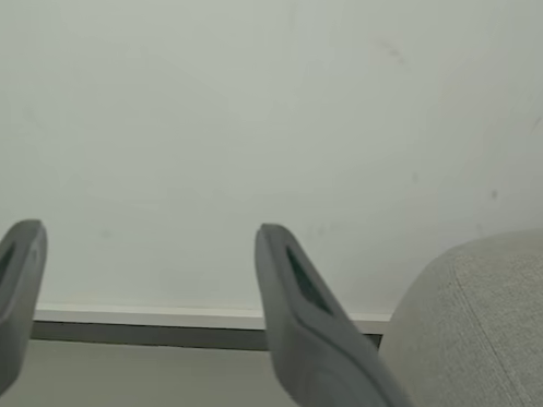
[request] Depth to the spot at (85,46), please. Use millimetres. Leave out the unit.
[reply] 594
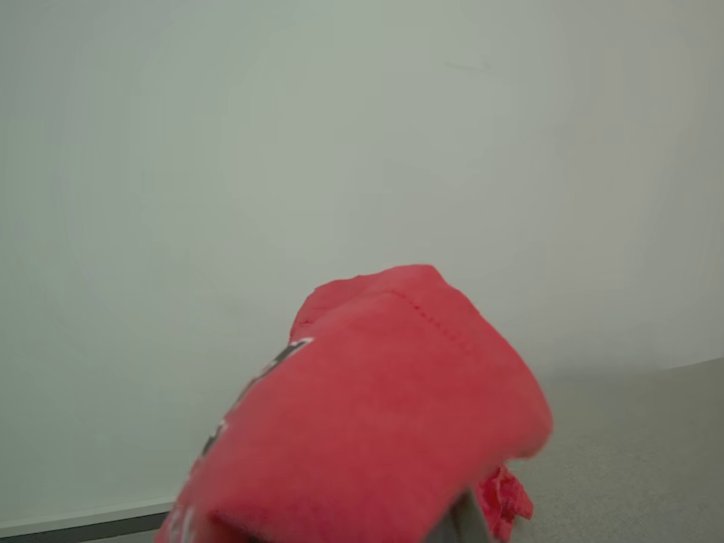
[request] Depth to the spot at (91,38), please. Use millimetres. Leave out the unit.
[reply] 496
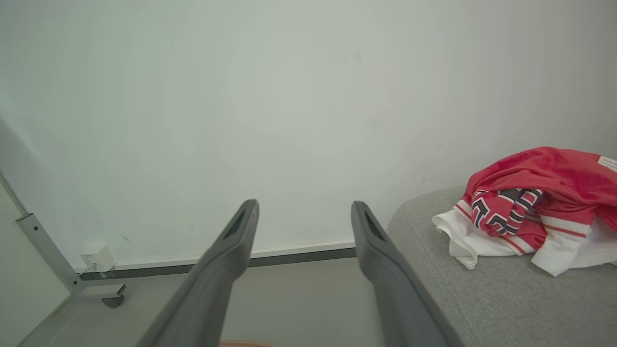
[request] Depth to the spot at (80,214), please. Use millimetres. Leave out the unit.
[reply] 811
